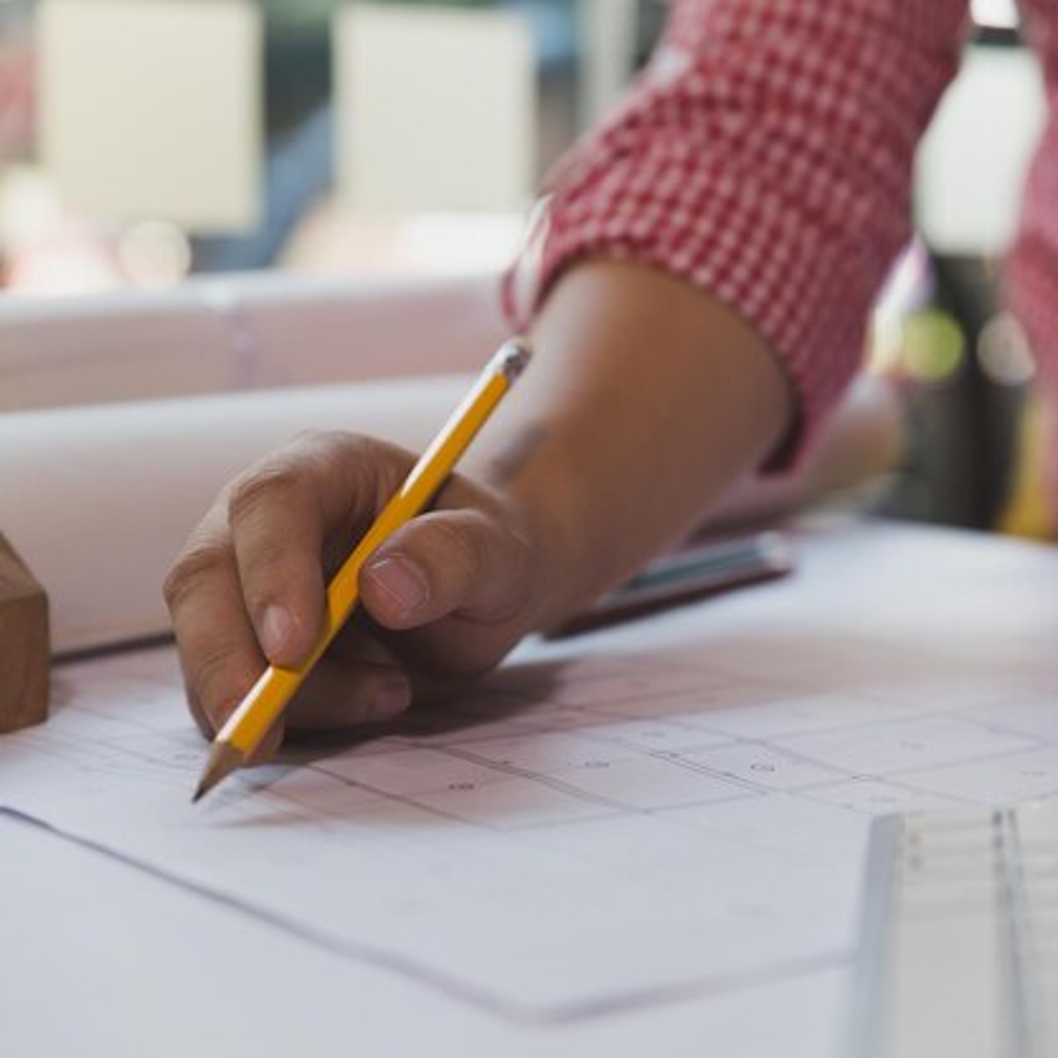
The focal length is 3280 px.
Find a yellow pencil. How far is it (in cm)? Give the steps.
Location: (346, 579)
Endpoints: (194, 797), (523, 346)
Size in the image = sqrt((523 - 194)^2 + (797 - 346)^2) = 558 px
True size ≈ 16.5 cm
Distance = focal length * true size / size in the image = 3280 * 16.5 / 558 = 97.0 cm
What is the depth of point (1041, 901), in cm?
76.9
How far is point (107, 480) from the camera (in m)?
1.108
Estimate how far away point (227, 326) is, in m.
1.268
